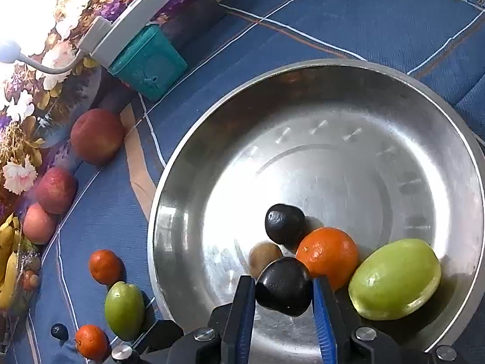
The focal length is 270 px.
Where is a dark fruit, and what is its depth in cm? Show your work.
Position in the image: (285, 224)
Edge pixels: (274, 242), (297, 207)
Size in pixels = sqrt((297 - 274)^2 + (242 - 207)^2) = 42 px
Actual size: about 2.7 cm
Distance = focal length * actual size / size in pixels = 270 * 2.7 / 42 = 17.4 cm
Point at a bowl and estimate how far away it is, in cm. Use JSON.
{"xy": [449, 140], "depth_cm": 13.7}
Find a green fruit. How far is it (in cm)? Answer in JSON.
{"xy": [393, 279], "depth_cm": 11.9}
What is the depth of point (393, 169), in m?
0.17
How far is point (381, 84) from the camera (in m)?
0.17
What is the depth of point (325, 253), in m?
0.14
